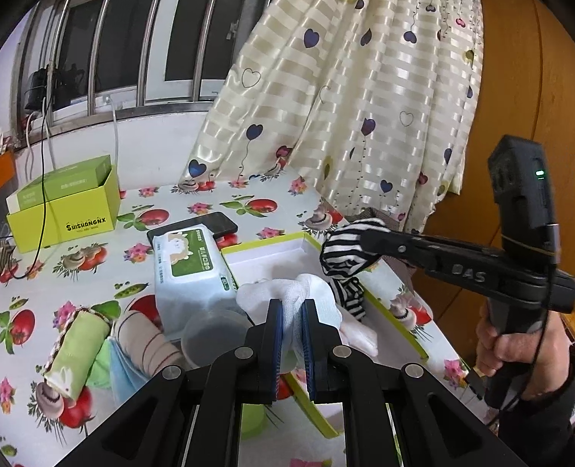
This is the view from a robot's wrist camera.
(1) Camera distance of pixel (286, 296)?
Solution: 12.0 cm, roughly.
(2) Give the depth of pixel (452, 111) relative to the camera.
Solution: It's roughly 60.7 cm from the lens.
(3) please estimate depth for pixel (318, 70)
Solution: Estimated at 47.9 cm.
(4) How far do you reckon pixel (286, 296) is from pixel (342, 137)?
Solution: They're about 59.9 cm apart.
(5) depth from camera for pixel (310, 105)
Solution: 53.9 cm or so.
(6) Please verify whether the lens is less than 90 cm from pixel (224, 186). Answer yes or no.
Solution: Yes.
